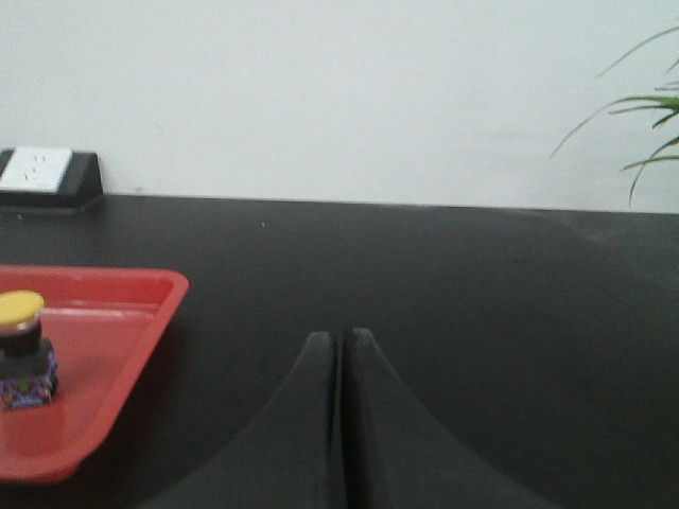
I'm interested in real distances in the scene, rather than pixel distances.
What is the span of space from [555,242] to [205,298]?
0.485 metres

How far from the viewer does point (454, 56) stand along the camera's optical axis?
2.635 ft

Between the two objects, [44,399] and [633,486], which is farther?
[44,399]

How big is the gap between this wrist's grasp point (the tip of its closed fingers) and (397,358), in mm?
354

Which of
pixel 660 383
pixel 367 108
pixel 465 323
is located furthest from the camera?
pixel 367 108

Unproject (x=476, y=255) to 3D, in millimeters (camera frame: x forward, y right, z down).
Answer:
(686, 180, 22)

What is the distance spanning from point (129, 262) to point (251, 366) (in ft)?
0.885

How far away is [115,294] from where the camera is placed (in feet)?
1.721

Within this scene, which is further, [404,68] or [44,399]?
[404,68]

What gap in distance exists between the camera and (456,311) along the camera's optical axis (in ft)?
1.793

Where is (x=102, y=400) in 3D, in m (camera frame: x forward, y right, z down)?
(0.394, -0.175, 0.120)

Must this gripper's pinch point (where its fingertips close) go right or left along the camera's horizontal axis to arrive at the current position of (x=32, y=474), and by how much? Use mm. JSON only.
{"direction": "left", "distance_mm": 168}

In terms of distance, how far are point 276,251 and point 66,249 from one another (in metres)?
0.259

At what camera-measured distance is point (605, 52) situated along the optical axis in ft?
2.640

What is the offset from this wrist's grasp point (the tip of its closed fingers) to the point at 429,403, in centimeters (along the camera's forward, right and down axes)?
(28.9, 7.0, 9.8)

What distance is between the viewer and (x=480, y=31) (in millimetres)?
789

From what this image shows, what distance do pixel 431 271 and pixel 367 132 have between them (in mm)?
308

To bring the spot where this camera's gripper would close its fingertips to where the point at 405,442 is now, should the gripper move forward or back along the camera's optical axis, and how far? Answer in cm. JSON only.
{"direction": "back", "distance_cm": 4.6}

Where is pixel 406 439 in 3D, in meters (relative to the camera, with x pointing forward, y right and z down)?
(0.075, 0.010, 0.029)

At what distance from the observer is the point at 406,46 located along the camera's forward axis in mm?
796

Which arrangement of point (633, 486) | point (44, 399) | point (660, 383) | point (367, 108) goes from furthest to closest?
point (367, 108), point (660, 383), point (44, 399), point (633, 486)

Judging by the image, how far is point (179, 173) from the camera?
0.871m

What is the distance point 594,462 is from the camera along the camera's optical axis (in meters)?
0.358

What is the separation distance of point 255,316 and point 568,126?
615 millimetres

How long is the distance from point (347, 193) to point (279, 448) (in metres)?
0.819

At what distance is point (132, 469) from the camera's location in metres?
0.332

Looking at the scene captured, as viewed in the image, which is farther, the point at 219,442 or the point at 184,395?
the point at 184,395
